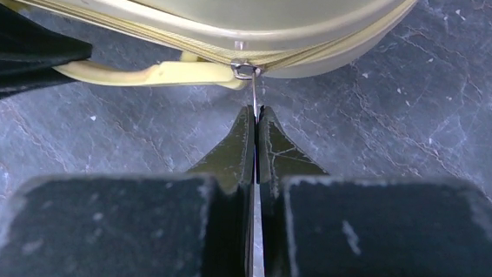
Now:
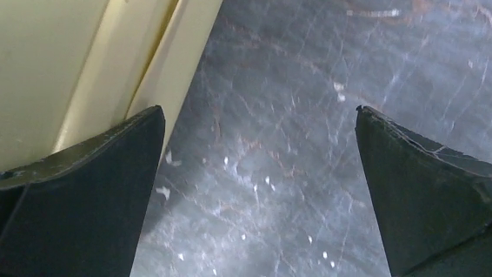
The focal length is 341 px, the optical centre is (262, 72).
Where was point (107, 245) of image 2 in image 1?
on the gripper
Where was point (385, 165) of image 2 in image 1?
on the gripper
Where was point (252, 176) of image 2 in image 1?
[443, 7]
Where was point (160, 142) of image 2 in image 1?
on the gripper
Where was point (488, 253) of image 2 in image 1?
on the gripper
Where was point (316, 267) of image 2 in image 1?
out of view
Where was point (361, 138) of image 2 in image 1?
on the gripper
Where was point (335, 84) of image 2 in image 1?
out of view
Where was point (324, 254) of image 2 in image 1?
out of view
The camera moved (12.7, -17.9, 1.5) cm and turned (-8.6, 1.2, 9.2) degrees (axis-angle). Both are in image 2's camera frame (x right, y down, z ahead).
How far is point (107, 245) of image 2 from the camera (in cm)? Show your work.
Match in image 1: it moves with the camera, so can't triangulate
Estimated depth: about 9.5 cm
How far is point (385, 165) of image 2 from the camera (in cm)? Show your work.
Match in image 1: it moves with the camera, so can't triangulate
Estimated depth: about 11.3 cm
